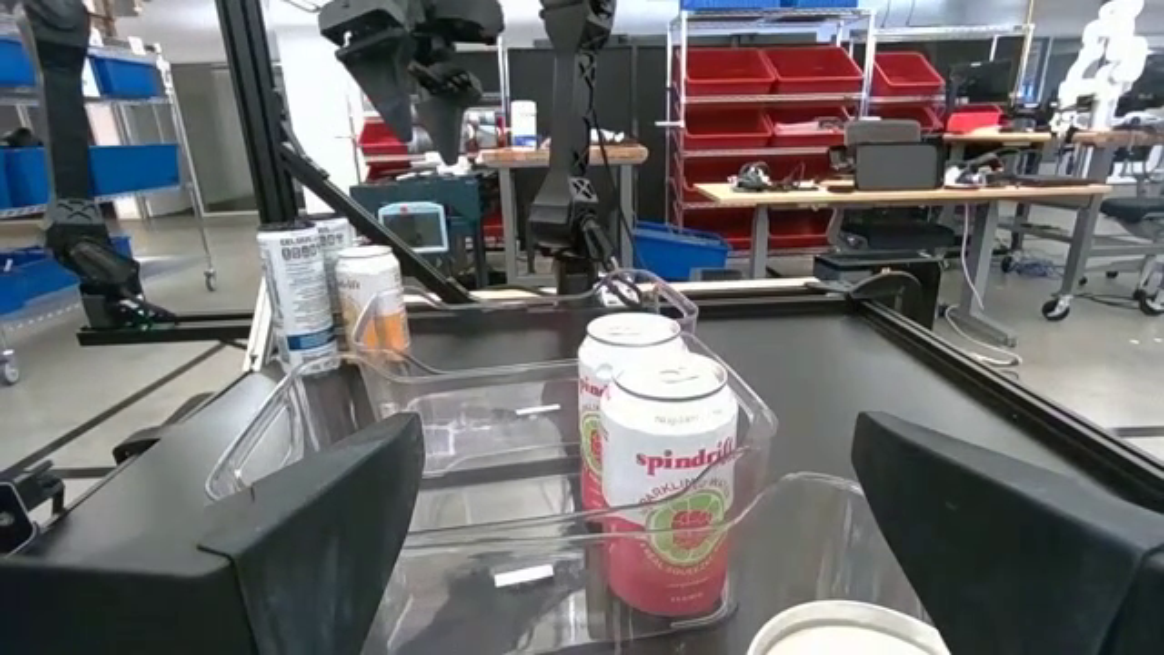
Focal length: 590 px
[request] The silver can seen at (288, 239) — how long is it? I need it in inches.
[reply] Based on the photo, the length of the silver can seen at (288, 239) is estimated at 5.2 in.
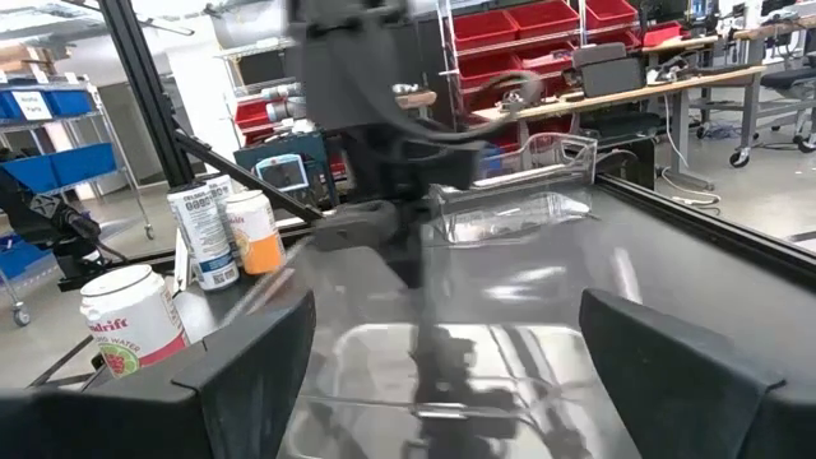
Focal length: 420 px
[request] The orange can seen at (250, 216) — how long is it? I need it in inches.
[reply] Based on the photo, the length of the orange can seen at (250, 216) is estimated at 4.9 in.
